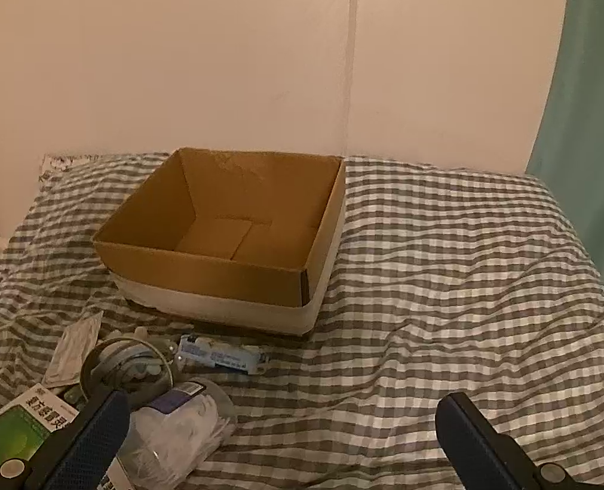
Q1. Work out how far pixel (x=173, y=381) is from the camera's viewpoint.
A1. About 30.9 centimeters.

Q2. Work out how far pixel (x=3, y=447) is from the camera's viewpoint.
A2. About 14.7 centimeters.

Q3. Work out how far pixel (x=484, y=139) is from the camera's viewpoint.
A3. About 53.8 centimeters.

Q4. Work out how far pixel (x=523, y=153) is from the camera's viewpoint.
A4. About 54.3 centimeters.

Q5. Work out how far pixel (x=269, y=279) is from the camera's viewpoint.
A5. About 29.0 centimeters.

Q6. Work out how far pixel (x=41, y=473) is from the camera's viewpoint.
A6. About 5.3 centimeters.

